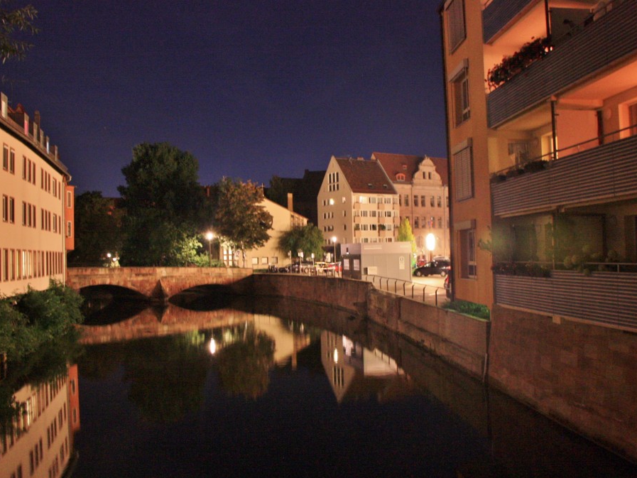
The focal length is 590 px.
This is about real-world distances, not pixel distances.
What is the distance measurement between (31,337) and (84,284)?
20.7m

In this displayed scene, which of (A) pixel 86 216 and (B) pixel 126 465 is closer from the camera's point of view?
(B) pixel 126 465

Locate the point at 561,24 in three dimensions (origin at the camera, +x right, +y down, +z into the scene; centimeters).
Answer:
(548, -484, 1337)

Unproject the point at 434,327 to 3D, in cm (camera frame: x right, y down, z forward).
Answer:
(398, 306, 2027)

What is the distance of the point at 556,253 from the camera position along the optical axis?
11.9 metres

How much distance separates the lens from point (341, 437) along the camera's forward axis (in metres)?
13.7

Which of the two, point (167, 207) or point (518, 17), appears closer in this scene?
point (518, 17)

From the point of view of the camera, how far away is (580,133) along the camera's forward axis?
13.6 meters

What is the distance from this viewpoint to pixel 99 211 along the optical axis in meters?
56.7

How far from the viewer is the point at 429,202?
232ft

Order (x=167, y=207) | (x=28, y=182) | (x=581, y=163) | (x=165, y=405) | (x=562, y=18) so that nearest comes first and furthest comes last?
(x=581, y=163)
(x=562, y=18)
(x=165, y=405)
(x=28, y=182)
(x=167, y=207)

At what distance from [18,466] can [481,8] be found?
1582cm

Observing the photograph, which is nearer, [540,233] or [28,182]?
[540,233]

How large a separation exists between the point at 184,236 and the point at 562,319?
44429mm

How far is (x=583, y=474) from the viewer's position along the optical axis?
10.1 meters

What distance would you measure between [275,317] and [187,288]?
1425 centimetres

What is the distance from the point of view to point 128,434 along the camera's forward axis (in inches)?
557

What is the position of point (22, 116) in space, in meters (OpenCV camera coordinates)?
(-14.31, -5.90, 27.91)

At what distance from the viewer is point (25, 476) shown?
37.7ft

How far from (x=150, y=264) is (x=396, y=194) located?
30.1 m

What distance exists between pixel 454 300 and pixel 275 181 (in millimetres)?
61783

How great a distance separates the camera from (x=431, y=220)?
232ft

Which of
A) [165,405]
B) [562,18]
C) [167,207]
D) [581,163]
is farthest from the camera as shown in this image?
[167,207]
